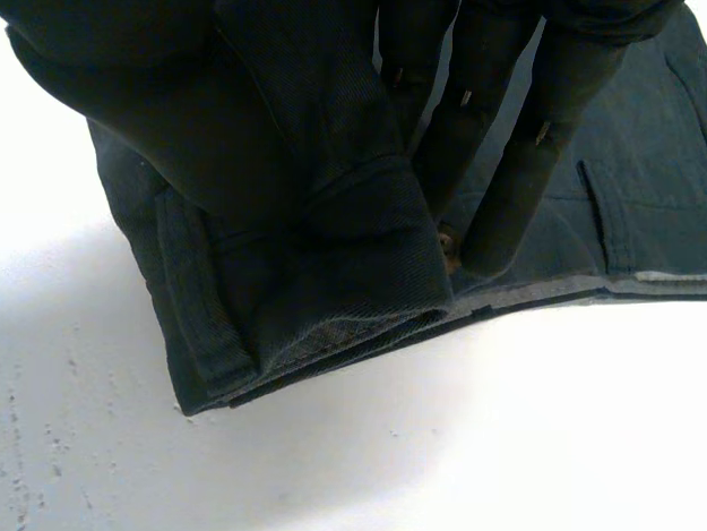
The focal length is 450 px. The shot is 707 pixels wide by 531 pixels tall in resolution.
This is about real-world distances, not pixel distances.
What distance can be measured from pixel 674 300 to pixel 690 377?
3.8 centimetres

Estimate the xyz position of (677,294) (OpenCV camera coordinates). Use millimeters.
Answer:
(166, 15, 228)

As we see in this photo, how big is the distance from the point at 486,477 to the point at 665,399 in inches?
4.08

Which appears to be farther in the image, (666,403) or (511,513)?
(666,403)

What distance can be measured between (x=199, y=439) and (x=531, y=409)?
0.417 ft

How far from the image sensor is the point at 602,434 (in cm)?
18.6

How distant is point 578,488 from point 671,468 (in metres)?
0.056

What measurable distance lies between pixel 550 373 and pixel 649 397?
0.192 ft

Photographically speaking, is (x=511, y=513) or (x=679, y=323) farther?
(x=679, y=323)

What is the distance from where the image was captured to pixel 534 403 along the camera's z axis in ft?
0.585

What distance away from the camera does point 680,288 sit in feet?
0.751

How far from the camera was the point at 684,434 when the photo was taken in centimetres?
20.5

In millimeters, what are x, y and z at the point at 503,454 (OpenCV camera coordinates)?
(57, 72, 170)

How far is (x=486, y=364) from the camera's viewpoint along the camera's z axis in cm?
17.6

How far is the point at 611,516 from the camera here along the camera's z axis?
0.576ft

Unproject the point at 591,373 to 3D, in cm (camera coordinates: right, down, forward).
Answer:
(10.3, 4.7, 19.3)

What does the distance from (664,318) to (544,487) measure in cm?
11.2

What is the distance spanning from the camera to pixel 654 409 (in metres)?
0.202

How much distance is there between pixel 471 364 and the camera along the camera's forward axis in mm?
175

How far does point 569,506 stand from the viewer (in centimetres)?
17.0
